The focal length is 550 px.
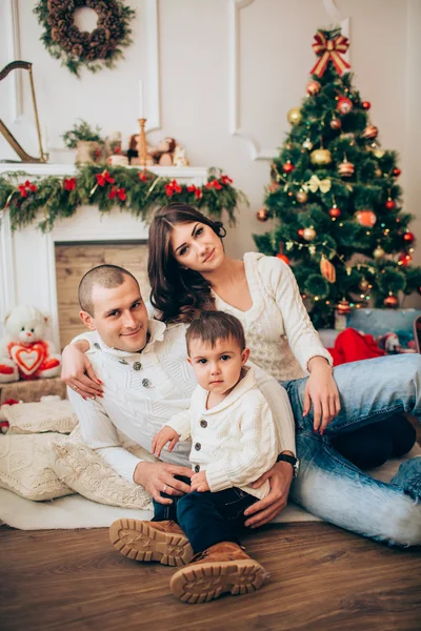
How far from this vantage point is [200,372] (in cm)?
143

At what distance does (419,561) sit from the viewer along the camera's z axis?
1.38 m

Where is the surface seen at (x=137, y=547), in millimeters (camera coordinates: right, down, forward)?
(-180, 570, 1356)

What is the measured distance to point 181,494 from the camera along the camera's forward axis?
147 centimetres

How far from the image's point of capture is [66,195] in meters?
3.08

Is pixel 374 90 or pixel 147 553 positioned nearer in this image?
pixel 147 553

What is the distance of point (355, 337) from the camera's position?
2.74m

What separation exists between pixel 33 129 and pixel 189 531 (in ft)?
9.24

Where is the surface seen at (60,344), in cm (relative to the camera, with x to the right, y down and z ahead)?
(-93, 18, 343)

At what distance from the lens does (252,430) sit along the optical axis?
1389mm

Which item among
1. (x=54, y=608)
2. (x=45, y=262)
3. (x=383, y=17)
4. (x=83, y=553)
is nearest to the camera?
(x=54, y=608)

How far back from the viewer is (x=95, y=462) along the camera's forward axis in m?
1.74

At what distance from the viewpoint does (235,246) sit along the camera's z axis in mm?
3910

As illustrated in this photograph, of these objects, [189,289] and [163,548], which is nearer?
[163,548]

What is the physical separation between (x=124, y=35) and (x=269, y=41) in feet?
3.35

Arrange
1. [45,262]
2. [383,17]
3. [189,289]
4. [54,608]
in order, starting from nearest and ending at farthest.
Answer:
[54,608]
[189,289]
[45,262]
[383,17]

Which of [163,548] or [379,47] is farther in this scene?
[379,47]

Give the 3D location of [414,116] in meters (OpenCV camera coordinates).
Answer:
(1.53, -1.50, 4.16)

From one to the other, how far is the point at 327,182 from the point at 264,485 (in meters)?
2.14

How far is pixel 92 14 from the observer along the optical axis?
3379 millimetres

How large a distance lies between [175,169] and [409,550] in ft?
8.03

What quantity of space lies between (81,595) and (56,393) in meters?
1.72

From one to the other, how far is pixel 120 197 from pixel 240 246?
1100 millimetres
